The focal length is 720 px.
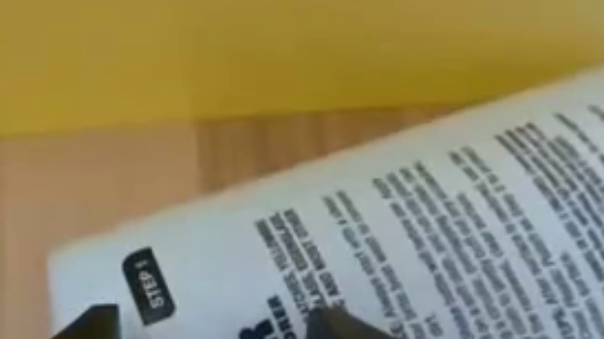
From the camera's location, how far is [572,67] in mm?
147

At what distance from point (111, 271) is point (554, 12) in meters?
0.082

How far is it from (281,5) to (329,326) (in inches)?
1.92

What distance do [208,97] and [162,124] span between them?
13 millimetres

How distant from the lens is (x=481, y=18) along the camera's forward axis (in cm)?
12.5

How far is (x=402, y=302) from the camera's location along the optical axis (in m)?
0.108

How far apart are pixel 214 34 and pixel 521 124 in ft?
0.170

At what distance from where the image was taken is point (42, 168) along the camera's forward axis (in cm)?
13.7

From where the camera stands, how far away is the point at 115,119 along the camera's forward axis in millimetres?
139

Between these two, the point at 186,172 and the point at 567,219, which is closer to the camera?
the point at 567,219

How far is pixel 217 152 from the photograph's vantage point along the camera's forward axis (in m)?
0.144

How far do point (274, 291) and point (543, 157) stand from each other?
1.85 inches

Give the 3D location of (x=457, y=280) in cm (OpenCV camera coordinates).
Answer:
(2.2, 1.6, 11.0)

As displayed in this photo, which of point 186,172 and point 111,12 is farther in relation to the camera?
point 186,172

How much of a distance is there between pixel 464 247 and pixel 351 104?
0.047m

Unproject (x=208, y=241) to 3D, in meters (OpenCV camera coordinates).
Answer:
(-0.015, 0.011, 0.111)

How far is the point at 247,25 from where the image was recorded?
0.116m

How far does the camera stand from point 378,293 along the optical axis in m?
0.108

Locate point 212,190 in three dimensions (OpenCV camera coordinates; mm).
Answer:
(-18, 4, 141)

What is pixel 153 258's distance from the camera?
0.108m
